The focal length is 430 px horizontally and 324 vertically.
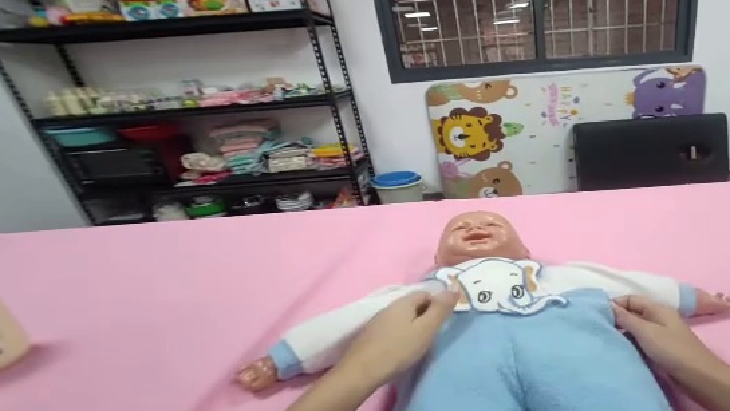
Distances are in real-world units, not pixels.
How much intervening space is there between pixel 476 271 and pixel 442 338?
106mm

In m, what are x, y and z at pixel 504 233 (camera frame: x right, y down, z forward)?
(0.158, 0.044, 0.472)

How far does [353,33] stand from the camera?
7.777 feet

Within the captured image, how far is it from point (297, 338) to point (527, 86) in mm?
2090

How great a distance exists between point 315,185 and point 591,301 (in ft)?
7.385

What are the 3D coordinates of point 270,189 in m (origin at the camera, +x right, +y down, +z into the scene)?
(-0.503, -0.127, 2.693)

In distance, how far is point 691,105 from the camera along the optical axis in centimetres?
213.2

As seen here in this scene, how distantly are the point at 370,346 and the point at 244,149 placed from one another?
245.3cm

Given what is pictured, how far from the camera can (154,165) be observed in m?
2.788

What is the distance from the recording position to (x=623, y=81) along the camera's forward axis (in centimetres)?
203.9

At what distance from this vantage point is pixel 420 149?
93.21 inches

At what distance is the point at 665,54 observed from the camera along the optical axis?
199.9cm

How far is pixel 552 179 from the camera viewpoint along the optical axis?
2311 millimetres

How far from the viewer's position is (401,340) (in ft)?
1.095

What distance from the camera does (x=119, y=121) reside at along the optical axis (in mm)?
2758

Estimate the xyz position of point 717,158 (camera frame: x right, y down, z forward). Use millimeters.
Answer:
(2017, -343, 2021)
